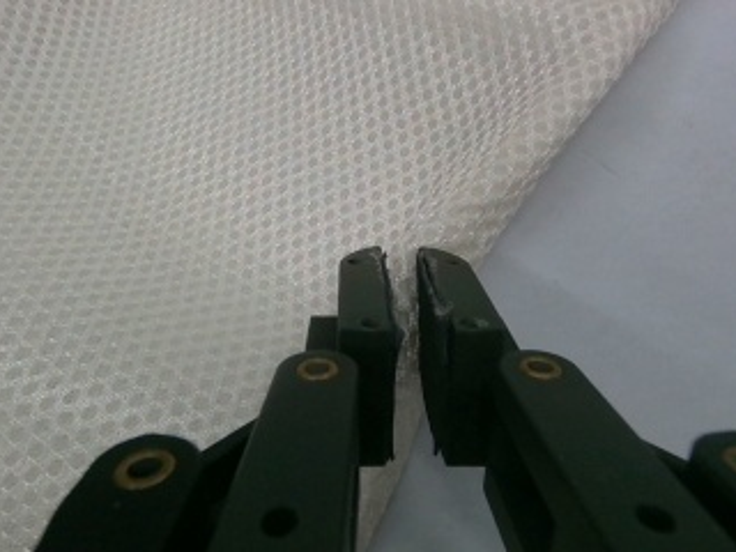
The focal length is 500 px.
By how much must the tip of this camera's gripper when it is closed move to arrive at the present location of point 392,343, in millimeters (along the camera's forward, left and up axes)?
(-39, 6, -1)

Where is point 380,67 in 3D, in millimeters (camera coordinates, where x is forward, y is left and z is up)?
(126, -3, 53)

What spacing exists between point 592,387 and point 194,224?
9.5 centimetres

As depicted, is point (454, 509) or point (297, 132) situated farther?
point (297, 132)

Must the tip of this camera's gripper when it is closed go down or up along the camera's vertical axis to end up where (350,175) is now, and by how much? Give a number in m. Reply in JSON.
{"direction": "up", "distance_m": 0.032}

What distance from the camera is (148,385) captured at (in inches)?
4.02

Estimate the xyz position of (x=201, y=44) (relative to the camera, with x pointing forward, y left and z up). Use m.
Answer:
(0.145, 0.049, 0.067)

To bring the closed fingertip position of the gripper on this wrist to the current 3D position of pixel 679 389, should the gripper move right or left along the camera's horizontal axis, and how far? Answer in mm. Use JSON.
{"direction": "right", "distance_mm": 55}

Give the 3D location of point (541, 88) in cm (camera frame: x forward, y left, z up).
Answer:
(11.1, -3.9, 4.2)

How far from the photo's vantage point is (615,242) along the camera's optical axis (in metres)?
0.12

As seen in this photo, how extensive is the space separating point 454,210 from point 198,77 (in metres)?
0.09

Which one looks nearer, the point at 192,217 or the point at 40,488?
the point at 40,488

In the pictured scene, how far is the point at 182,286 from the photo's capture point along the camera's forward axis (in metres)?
0.11

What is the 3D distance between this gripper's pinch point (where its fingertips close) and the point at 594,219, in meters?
0.05

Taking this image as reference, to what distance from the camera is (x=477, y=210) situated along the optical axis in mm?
102

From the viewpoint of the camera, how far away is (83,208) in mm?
129

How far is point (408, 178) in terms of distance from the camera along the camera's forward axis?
111 mm

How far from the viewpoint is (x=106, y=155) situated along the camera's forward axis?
5.37 inches

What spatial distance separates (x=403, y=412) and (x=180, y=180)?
81mm

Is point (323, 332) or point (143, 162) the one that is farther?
point (143, 162)

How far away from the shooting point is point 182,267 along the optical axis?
11.5 centimetres

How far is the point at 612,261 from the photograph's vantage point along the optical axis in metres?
0.12

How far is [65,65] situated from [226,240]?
83 mm

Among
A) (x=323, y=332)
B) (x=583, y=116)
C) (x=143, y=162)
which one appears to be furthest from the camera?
(x=143, y=162)

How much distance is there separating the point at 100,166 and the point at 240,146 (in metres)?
0.04

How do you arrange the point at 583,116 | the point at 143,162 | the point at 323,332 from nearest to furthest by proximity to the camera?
the point at 323,332, the point at 583,116, the point at 143,162

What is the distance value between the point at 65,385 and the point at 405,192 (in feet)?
0.27
